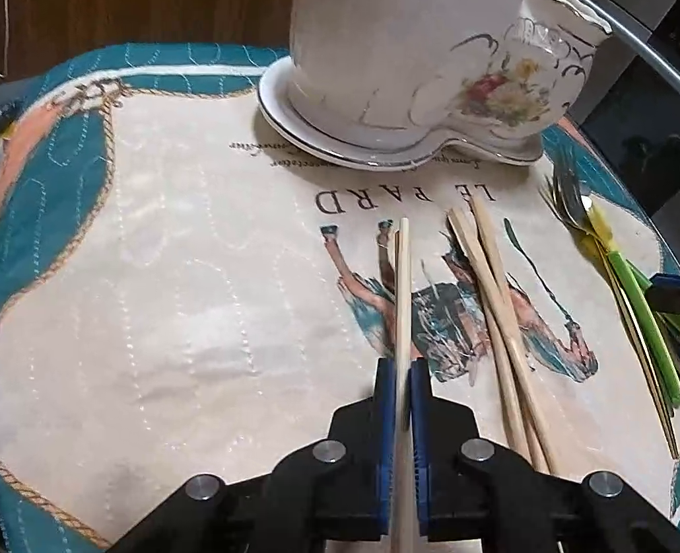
the surface at <650, 74> depth value (centimetres): 40
the surface at <300, 171> distance from lens (centimetres): 19
camera range to the surface at <425, 51> (centimetres): 13
the surface at <396, 159> / the surface at <650, 74> distance (centimetres): 53
distance to the surface at <626, 394> minus distance to the surface at <492, 11> (centimetres): 5
depth reading for the surface at <396, 159> (centimetres): 18
sensor-to-surface at <381, 492> distance (centimetres): 7
